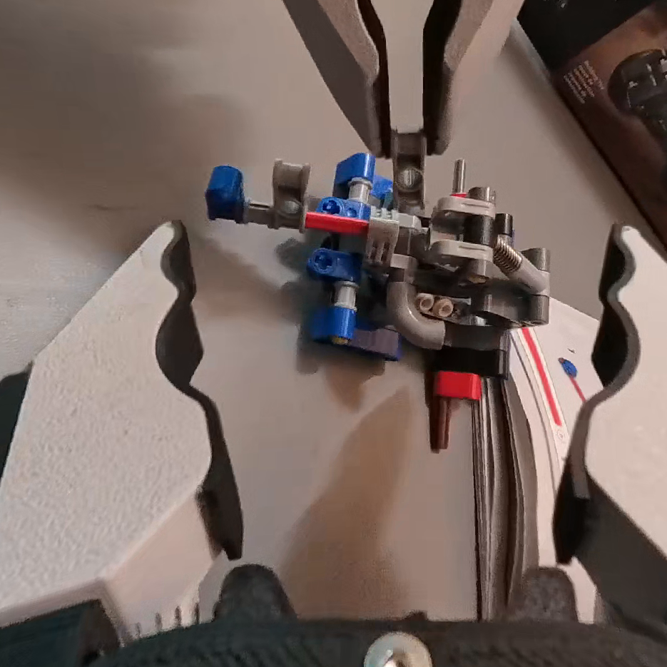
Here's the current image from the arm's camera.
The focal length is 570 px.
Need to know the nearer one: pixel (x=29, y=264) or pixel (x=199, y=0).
Pixel (x=29, y=264)
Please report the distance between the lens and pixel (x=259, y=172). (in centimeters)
17.6 cm
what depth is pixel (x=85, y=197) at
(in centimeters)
14.5 cm
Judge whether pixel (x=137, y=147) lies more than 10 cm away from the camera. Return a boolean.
True
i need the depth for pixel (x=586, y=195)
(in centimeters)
29.6 cm
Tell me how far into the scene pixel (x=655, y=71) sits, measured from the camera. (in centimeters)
27.2 cm
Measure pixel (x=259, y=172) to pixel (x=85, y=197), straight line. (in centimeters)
5.1 cm
